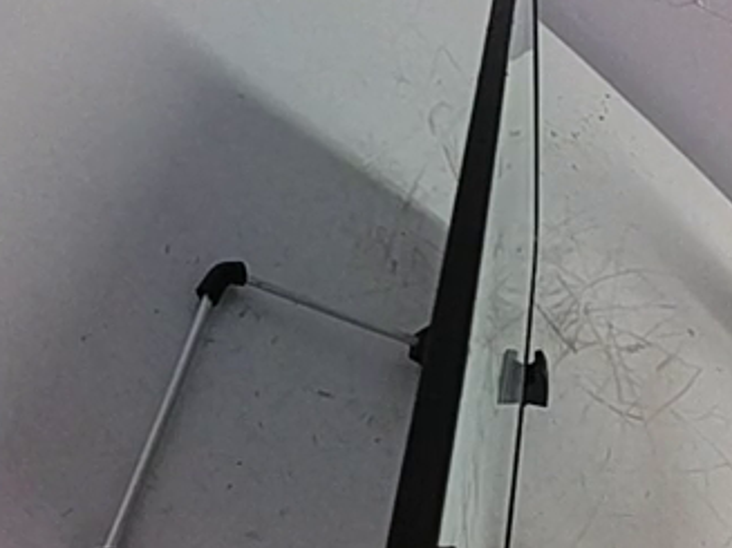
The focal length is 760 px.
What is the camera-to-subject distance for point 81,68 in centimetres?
37.5

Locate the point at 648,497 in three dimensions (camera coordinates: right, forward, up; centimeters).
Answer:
(15.1, 38.3, -12.4)

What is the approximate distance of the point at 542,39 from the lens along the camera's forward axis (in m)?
0.666

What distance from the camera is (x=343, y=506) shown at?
0.303 meters

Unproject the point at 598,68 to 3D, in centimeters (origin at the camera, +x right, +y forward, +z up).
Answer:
(23.1, 71.3, 20.3)

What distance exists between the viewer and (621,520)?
1.196 ft

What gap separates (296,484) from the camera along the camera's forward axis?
29.9cm

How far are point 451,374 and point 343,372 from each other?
0.246 metres

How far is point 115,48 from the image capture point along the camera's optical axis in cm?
39.5

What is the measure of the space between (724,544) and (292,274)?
28.7 cm

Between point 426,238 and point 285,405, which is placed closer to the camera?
point 285,405

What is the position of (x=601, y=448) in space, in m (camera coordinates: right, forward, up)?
(0.125, 0.390, -0.095)

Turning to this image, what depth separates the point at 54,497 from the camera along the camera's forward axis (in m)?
0.249

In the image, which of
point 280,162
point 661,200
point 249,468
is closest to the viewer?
point 249,468

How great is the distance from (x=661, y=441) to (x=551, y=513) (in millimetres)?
107

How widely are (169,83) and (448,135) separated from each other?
0.619 ft

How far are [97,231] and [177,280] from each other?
42 mm

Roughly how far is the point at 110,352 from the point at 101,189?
0.279ft

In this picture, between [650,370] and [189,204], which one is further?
[650,370]

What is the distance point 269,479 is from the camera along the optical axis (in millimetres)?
295

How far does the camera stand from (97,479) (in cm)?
26.1

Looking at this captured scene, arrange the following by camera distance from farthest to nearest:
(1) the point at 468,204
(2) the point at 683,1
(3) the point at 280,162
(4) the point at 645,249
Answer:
(2) the point at 683,1 → (4) the point at 645,249 → (3) the point at 280,162 → (1) the point at 468,204

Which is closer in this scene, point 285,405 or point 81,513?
point 81,513
